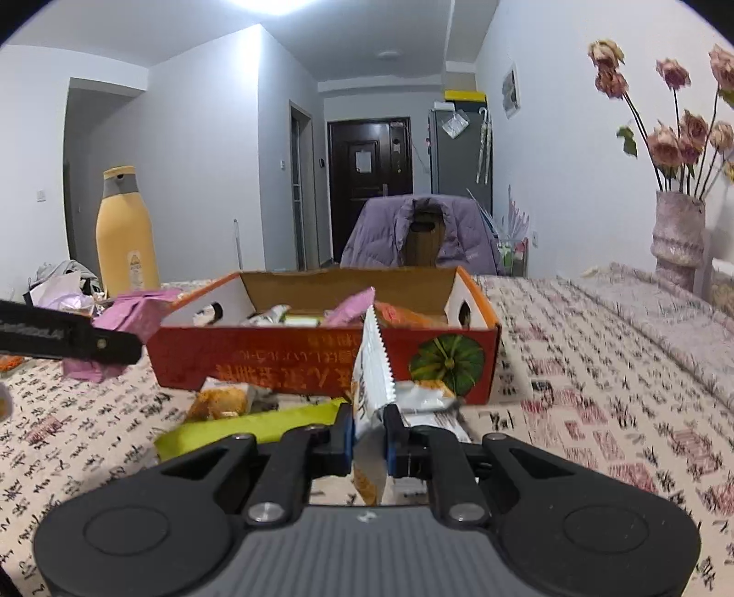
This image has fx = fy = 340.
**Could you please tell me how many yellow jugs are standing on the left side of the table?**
Just one

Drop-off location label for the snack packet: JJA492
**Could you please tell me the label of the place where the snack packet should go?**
The snack packet should go to the location labelled JJA492.

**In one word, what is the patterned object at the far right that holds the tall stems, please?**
Vase

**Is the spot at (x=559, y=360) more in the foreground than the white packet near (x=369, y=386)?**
No.

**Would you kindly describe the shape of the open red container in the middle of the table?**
A rectangular box

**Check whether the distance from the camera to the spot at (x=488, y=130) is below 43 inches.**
No.

